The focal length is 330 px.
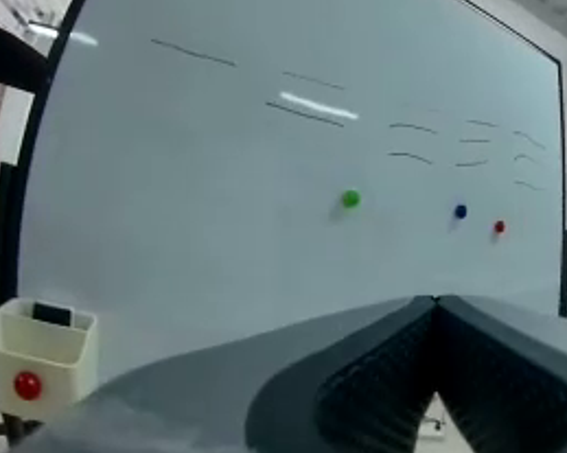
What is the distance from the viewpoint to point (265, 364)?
0.077 m

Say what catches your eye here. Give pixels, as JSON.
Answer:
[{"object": "whiteboard", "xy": [239, 263]}, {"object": "red button", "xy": [27, 388]}, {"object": "red magnet", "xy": [500, 226]}, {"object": "green magnet", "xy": [349, 202]}, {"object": "blue magnet", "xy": [458, 213]}]

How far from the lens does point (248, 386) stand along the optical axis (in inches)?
2.84

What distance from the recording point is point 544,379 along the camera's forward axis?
0.055m

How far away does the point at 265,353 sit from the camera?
3.19 inches

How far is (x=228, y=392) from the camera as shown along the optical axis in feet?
0.234
